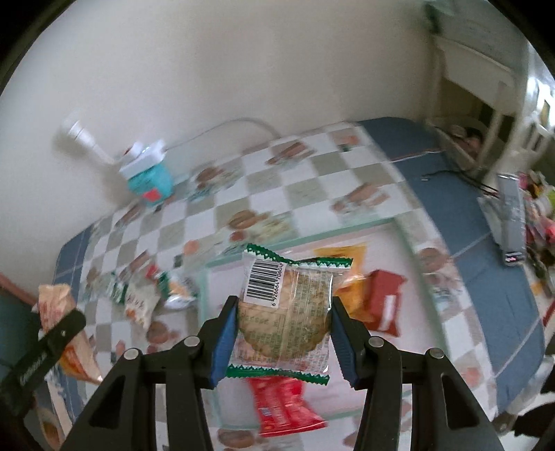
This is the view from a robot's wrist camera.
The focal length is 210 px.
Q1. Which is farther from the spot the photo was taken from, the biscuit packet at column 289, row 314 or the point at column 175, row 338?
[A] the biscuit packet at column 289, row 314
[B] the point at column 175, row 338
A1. B

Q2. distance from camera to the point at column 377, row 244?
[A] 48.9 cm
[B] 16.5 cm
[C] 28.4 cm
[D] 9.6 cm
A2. C

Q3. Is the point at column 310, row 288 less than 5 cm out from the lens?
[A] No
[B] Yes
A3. A

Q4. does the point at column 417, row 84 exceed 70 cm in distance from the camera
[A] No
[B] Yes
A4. A

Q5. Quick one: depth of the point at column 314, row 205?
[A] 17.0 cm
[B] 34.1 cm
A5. B

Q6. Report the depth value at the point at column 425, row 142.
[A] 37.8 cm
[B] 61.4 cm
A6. A

